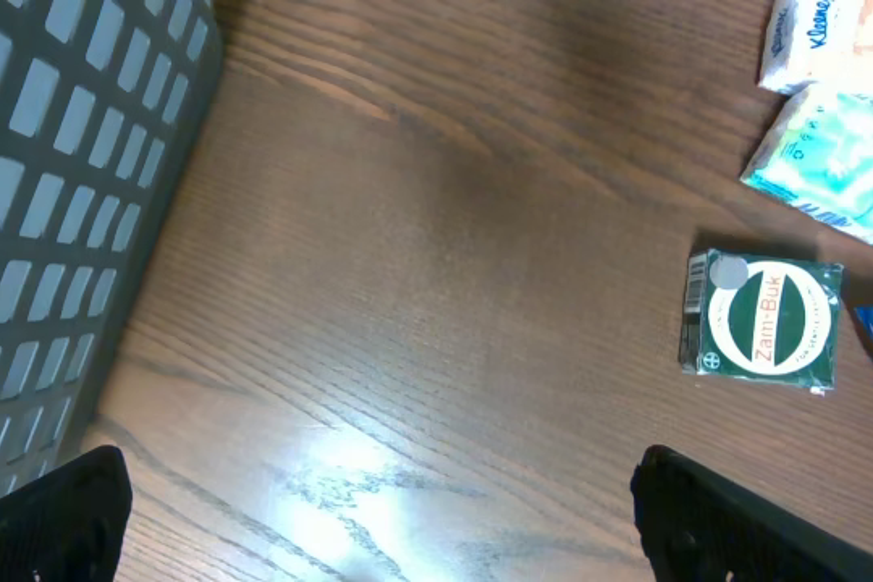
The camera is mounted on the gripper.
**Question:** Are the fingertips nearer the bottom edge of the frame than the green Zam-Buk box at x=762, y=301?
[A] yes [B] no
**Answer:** [A]

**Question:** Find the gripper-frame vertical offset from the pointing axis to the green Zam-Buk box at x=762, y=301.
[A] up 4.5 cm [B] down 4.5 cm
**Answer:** [B]

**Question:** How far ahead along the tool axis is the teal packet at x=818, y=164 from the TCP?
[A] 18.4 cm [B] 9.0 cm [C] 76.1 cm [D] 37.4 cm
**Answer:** [A]

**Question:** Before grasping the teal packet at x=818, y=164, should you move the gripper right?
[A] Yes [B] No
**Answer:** [A]

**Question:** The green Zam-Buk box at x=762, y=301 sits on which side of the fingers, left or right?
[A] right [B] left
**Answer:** [A]

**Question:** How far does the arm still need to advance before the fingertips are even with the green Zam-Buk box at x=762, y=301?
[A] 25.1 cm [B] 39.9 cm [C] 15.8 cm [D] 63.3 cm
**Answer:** [C]

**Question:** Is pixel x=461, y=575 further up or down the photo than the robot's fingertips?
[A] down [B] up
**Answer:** [A]

